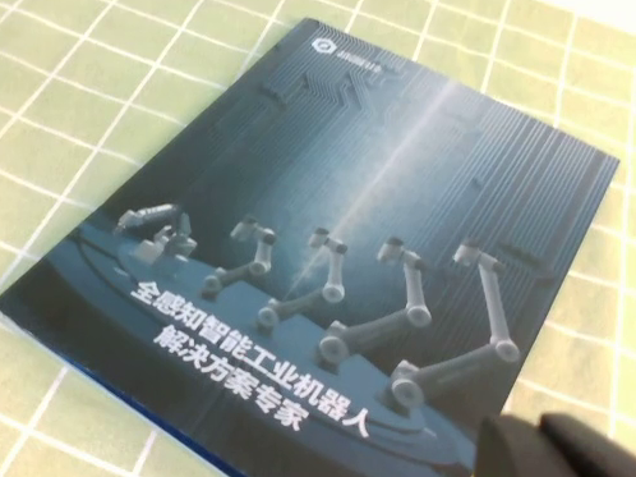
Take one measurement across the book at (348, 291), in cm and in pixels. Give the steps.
Actual span ≈ 22.6 cm
Opposite edges: (126, 183), (518, 373)
Span in the image = √((518 − 126)² + (373 − 183)²) = 436 px
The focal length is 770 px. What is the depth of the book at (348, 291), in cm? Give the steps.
Depth = focal length × actual span ÷ span in the image = 770 × 22.6 ÷ 436 = 39.9 cm
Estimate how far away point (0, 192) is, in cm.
40.7
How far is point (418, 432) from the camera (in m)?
0.364
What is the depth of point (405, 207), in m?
0.443
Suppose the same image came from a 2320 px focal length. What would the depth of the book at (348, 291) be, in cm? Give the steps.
Depth = focal length × actual span ÷ span in the image = 2320 × 22.6 ÷ 436 = 120.3 cm
